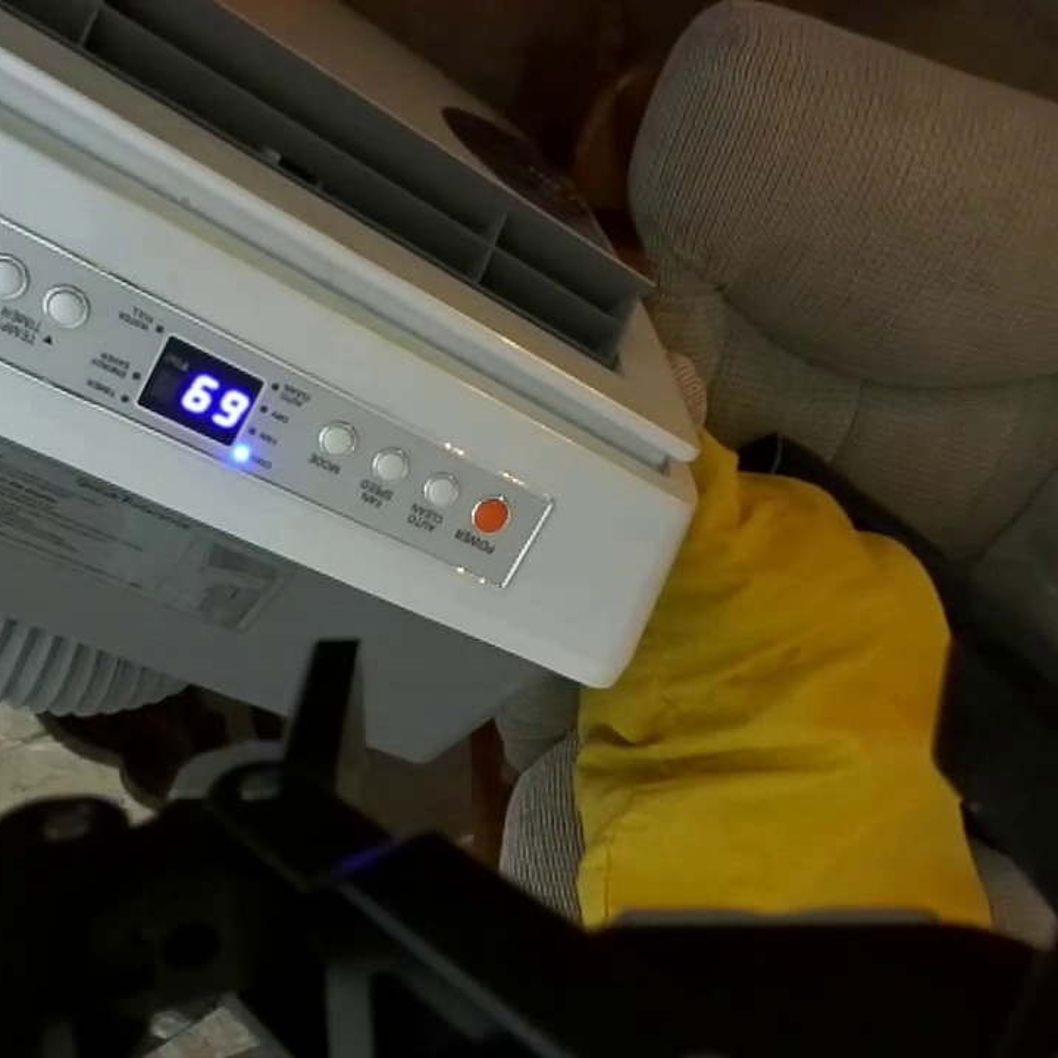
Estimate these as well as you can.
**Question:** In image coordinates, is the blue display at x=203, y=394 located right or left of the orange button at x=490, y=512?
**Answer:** Left.

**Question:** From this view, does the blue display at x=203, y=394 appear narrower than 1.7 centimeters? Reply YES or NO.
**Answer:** NO.

